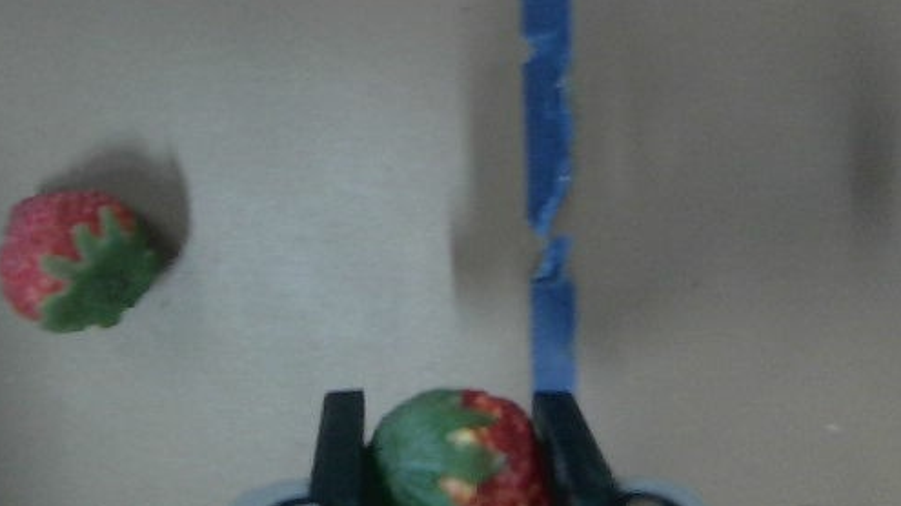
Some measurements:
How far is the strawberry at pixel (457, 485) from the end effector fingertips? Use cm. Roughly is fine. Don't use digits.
Four centimetres.

